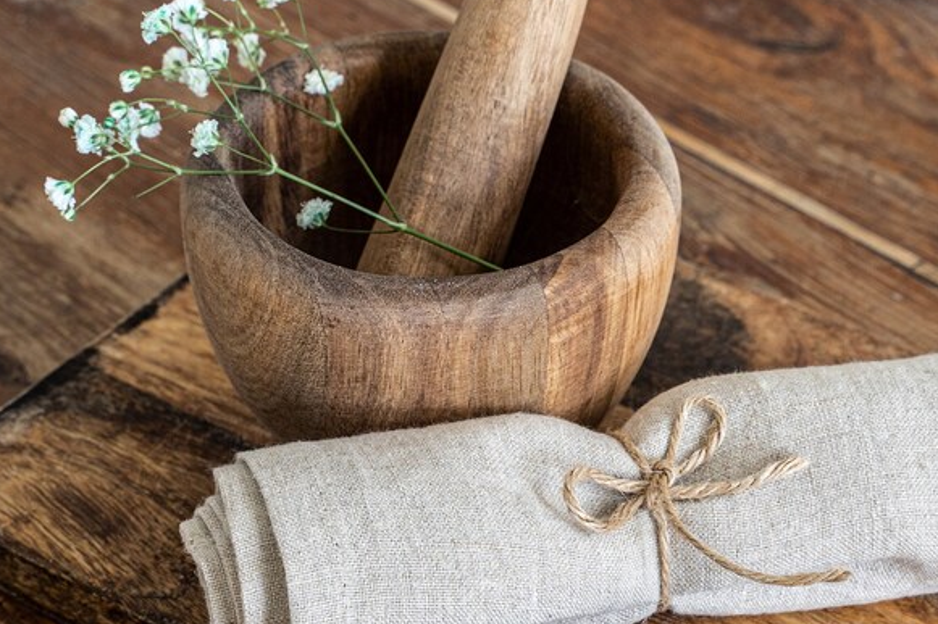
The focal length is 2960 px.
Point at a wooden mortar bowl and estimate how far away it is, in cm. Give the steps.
Pixel: (446, 323)
Endpoints: (192, 281), (677, 247)
Size in the image = √((677 − 192)² + (281 − 247)²) = 486 px
Real size ≈ 12.0 cm
Depth = focal length × real size / size in the image = 2960 × 12.0 / 486 = 73.1 cm
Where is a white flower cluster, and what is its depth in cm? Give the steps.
Pixel: (197, 73)
Endpoints: (55, 208), (297, 0)
Size in the image = √((297 − 55)² + (208 − 0)²) = 319 px
Real size ≈ 8.1 cm
Depth = focal length × real size / size in the image = 2960 × 8.1 / 319 = 75.2 cm
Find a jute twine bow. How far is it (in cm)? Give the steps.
Pixel: (675, 494)
Endpoints: (575, 466), (851, 574)
Size in the image = √((851 − 575)² + (574 − 466)²) = 296 px
Real size ≈ 7.3 cm
Depth = focal length × real size / size in the image = 2960 × 7.3 / 296 = 73.0 cm
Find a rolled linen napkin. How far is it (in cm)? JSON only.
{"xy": [627, 521], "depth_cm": 72.2}
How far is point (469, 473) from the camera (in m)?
0.713
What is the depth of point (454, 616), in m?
0.701
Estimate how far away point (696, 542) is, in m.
0.723
